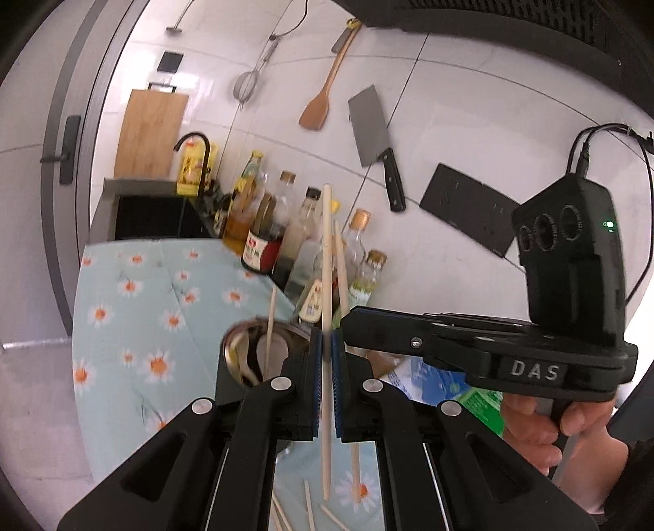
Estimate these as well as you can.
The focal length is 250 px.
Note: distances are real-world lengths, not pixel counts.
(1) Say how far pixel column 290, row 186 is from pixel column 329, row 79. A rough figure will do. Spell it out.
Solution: three hundred sixteen millimetres
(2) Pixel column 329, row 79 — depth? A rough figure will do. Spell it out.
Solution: five hundred fourteen millimetres
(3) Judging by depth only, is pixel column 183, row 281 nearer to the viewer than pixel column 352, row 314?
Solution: no
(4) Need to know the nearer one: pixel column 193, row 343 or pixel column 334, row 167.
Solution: pixel column 193, row 343
